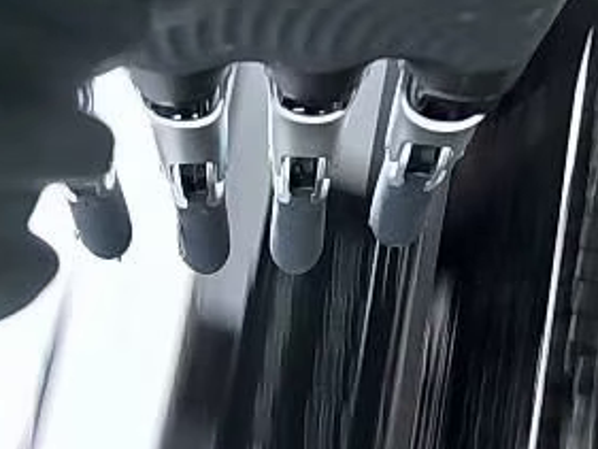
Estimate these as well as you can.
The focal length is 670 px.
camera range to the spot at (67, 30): 0.059 metres
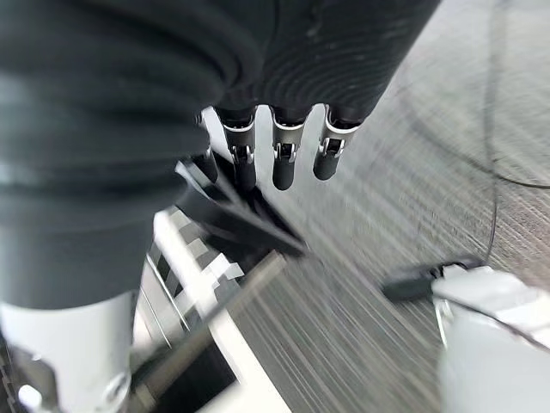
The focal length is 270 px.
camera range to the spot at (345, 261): 0.671 metres
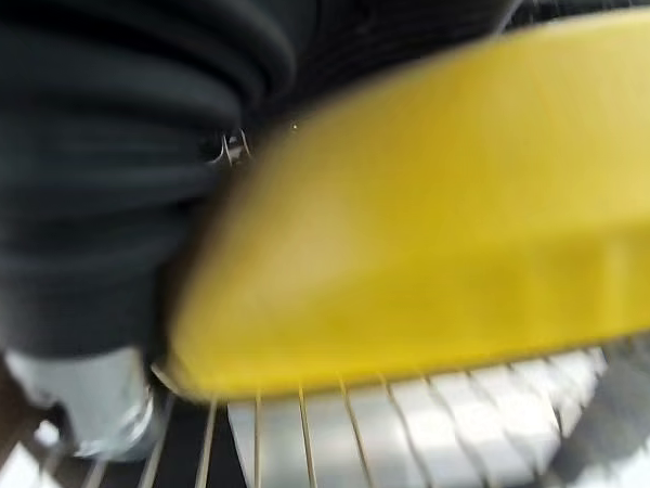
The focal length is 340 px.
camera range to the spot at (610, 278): 0.076 metres
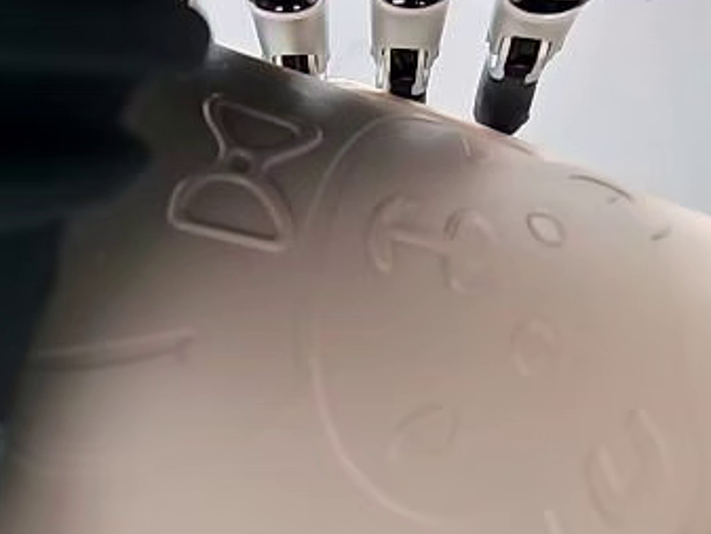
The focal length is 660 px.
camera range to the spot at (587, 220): 0.101 metres
